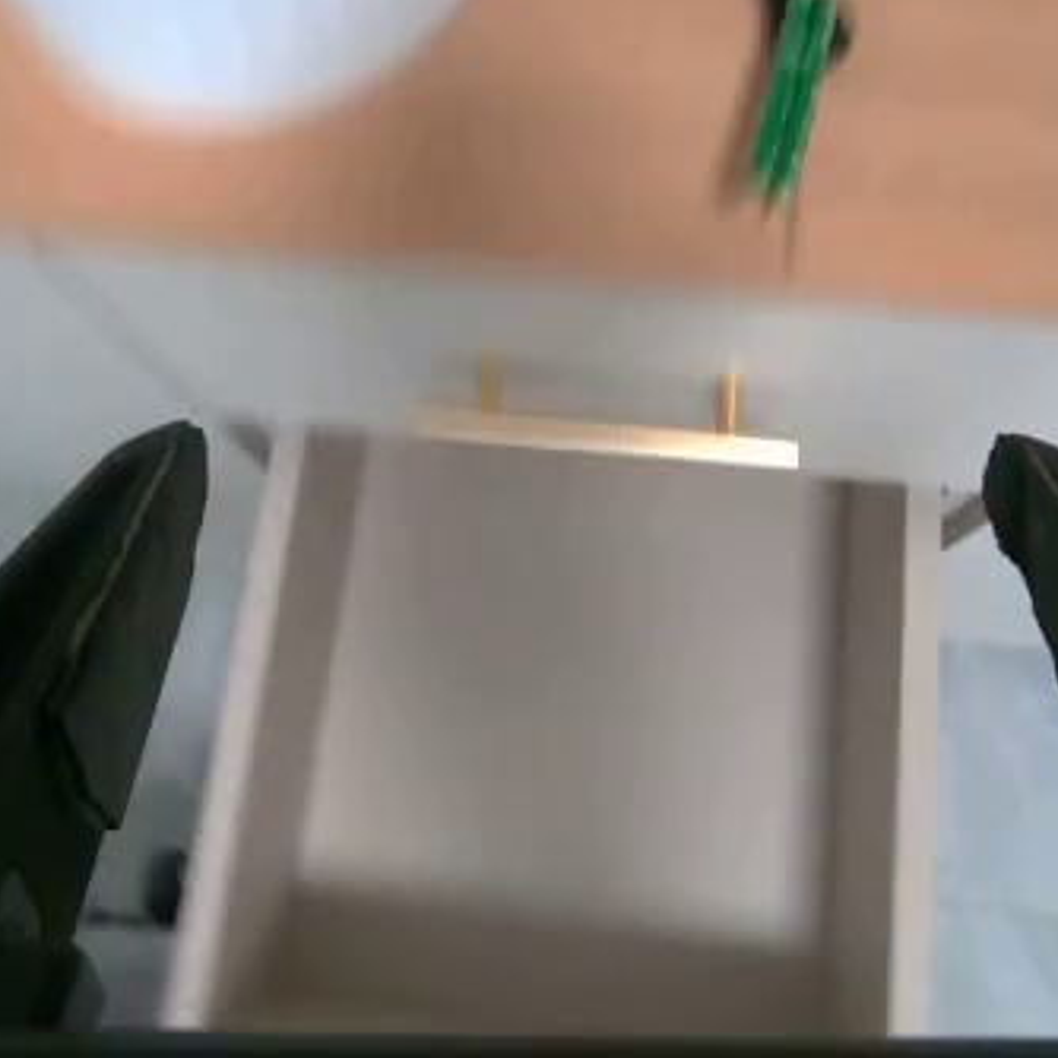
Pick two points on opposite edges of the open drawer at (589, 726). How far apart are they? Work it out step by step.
Actual size: about 32.5 cm
Edge pixels: (223, 719), (932, 733)
Size in pixels = sqrt((932 - 223)^2 + (733 - 719)^2) = 709 px
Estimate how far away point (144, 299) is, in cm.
32.4
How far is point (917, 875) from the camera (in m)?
0.455
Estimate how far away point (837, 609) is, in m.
0.605
